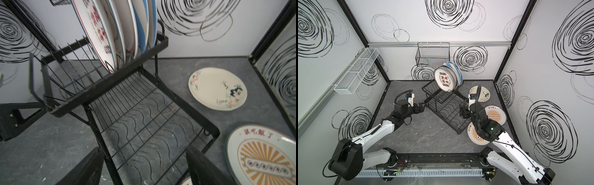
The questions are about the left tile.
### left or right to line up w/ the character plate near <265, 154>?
right

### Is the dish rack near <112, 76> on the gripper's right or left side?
left

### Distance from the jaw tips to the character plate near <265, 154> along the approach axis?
roughly 11.3 cm

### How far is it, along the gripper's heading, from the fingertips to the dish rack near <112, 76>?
roughly 12.2 cm

